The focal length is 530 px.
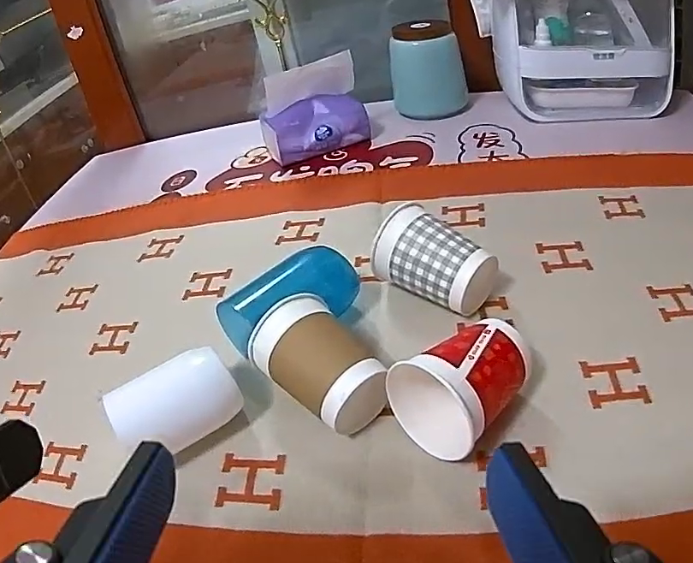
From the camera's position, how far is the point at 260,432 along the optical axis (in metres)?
0.36

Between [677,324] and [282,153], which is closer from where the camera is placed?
[677,324]

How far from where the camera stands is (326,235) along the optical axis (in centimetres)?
54.8

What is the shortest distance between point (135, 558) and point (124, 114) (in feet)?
3.22

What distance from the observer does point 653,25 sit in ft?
1.86

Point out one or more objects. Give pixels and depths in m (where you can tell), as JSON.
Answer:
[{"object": "blue plastic cup", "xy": [289, 286]}, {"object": "grey checked paper cup", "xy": [436, 261], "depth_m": 0.398}, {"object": "red paper cup", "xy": [458, 398], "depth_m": 0.281}, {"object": "white plastic cup", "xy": [173, 398], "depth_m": 0.338}, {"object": "brown paper cup", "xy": [321, 359], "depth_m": 0.333}]

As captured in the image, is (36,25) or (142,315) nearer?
(142,315)

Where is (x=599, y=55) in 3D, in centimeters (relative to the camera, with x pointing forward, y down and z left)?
(59.3, -30.3, -33.5)

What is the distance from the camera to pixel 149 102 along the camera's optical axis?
3.000ft

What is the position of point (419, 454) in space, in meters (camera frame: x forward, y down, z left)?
(0.327, 0.113, -0.048)

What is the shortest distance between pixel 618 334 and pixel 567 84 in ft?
1.38

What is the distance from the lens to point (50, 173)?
1.16 meters

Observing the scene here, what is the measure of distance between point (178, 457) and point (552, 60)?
631mm

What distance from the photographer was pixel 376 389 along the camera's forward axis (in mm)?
335

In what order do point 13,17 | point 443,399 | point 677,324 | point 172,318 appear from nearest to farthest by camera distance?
point 443,399 → point 677,324 → point 172,318 → point 13,17

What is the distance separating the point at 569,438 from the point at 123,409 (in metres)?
0.30

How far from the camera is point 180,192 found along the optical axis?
2.343ft

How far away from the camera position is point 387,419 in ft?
1.17
